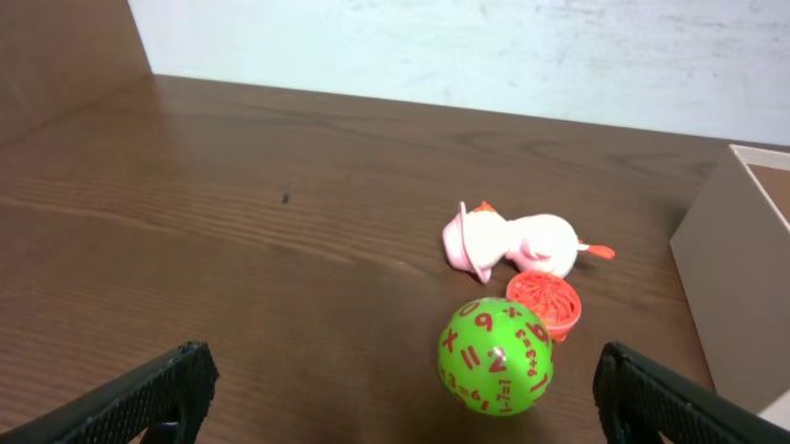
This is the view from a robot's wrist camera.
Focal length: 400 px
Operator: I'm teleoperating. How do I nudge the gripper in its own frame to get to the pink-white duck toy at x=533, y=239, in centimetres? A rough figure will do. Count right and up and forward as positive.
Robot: 10, -7, 19
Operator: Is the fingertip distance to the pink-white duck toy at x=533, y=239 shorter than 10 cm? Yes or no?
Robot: no
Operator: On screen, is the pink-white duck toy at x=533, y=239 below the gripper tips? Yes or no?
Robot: no
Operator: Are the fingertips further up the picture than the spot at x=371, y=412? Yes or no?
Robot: yes
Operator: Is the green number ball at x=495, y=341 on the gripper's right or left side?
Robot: right
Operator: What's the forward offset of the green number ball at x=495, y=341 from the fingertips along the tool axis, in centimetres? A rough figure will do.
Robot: 9
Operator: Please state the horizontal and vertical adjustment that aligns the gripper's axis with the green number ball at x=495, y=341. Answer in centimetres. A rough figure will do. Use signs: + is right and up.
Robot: 5, -7
